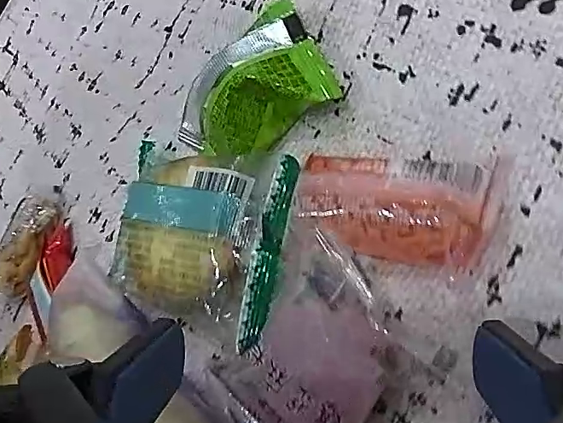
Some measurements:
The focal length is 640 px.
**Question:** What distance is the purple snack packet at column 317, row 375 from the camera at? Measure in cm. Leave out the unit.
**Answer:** 15.1

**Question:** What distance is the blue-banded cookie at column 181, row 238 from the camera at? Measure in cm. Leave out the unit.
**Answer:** 19.0

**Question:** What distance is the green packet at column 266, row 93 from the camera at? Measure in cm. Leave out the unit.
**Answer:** 20.0

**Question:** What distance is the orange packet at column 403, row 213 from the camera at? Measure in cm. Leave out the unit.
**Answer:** 15.6

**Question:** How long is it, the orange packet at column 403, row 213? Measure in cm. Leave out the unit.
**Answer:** 5.3

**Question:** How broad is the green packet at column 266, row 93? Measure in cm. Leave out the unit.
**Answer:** 3.4

